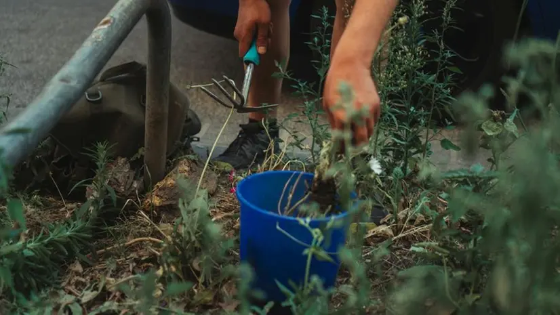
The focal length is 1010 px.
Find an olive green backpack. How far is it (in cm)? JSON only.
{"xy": [122, 115], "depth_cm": 280.4}
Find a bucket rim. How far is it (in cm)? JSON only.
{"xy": [274, 213], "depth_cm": 216.0}
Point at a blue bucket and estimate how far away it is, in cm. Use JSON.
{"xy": [276, 242], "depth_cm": 217.0}
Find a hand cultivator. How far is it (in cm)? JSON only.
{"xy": [244, 92], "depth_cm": 260.4}
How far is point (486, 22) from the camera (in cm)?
383.0
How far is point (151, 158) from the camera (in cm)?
274.4
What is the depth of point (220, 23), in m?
4.110
